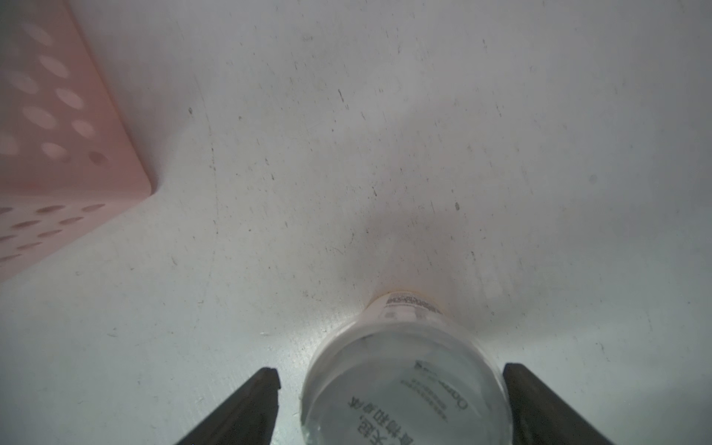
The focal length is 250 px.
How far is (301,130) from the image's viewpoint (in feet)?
0.439

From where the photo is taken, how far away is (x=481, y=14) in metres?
0.122

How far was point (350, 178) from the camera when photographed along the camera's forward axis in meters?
0.134

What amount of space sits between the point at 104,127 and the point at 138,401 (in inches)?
6.02

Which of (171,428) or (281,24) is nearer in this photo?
(281,24)

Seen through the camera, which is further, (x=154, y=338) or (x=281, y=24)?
(x=154, y=338)

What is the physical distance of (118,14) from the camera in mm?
134

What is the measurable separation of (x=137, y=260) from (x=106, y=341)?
0.055m

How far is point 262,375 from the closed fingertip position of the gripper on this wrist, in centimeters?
4.4

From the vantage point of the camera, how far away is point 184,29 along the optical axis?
0.133 metres

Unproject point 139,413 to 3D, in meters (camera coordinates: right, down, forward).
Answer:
(-0.149, 0.107, 0.159)

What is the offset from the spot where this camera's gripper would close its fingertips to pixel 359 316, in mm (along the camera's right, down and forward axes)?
(-12, -7, 45)

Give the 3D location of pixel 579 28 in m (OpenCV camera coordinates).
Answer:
(0.099, -0.092, 0.119)

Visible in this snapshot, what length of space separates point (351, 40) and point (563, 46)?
0.339ft

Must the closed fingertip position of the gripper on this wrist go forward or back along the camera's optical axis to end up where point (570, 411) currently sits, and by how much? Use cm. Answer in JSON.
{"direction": "back", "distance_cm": 2.7}

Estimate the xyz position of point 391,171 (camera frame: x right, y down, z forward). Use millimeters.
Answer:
(11, -30, 132)

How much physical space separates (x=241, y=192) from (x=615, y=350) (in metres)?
0.215

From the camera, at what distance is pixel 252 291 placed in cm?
14.4

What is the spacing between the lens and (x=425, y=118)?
129 mm

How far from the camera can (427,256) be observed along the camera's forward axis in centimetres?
13.5

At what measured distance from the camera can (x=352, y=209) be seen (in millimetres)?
136

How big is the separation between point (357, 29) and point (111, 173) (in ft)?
0.451

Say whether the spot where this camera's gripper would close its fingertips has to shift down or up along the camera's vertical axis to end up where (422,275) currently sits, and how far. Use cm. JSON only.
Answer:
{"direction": "up", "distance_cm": 2.9}

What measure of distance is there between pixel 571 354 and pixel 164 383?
0.239 meters

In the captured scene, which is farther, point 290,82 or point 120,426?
point 120,426
